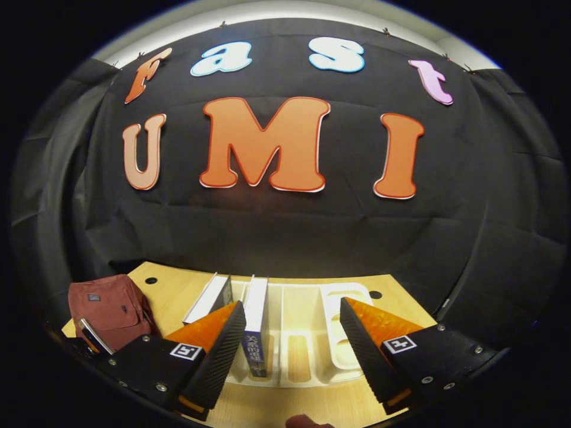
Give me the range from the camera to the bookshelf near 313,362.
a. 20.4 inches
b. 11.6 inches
b. 11.6 inches
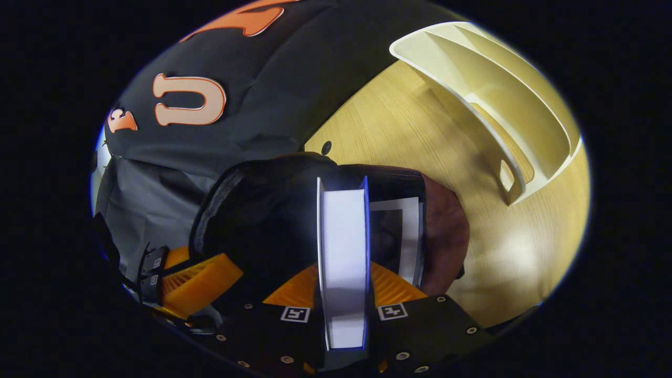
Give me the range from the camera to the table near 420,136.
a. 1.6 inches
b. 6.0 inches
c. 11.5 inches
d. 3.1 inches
c. 11.5 inches
